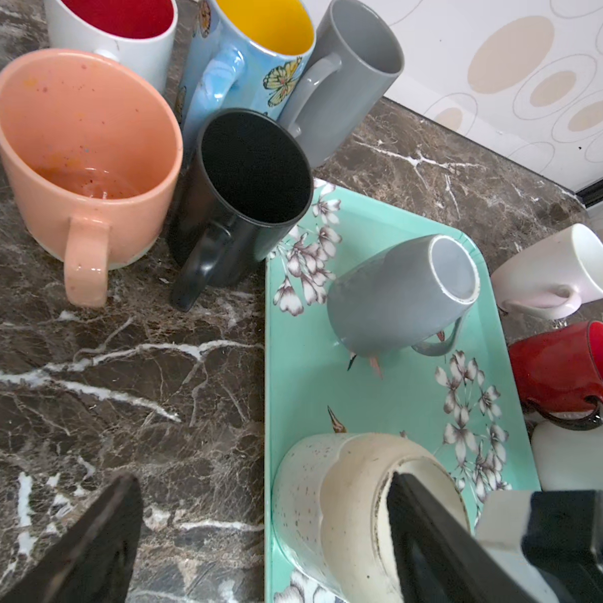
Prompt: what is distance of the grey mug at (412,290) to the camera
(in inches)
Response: 9.4 inches

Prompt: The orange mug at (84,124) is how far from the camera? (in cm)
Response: 21.4 centimeters

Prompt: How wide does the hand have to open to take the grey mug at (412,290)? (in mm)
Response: 77 millimeters

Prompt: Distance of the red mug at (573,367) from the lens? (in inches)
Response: 13.6 inches

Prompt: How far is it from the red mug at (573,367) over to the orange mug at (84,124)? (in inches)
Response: 19.0 inches

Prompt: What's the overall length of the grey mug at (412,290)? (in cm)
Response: 11.7 centimeters

